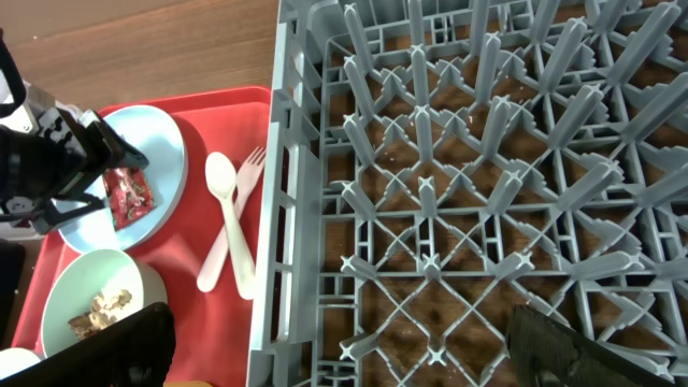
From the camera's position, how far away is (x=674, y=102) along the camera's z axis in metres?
0.22

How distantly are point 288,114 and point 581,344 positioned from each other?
0.847ft

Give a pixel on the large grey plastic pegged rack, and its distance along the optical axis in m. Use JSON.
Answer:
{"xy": [484, 161], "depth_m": 0.302}

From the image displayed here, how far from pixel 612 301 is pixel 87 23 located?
747 mm

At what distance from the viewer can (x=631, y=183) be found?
265 mm

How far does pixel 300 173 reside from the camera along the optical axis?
0.29 meters

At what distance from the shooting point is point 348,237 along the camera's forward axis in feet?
1.04

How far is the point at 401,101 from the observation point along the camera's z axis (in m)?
0.34

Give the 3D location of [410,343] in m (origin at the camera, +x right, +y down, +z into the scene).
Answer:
(0.055, 0.120, 0.276)

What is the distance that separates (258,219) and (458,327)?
0.21m

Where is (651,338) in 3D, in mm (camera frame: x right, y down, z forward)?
(210, 98, 234)

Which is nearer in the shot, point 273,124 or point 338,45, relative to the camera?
point 273,124

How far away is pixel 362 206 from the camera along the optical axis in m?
0.27

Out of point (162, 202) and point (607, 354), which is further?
point (162, 202)

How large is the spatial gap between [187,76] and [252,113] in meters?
0.13

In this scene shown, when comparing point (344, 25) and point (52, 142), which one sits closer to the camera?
point (52, 142)

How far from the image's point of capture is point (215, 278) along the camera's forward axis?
13.32 inches

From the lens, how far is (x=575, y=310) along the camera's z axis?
0.25 metres
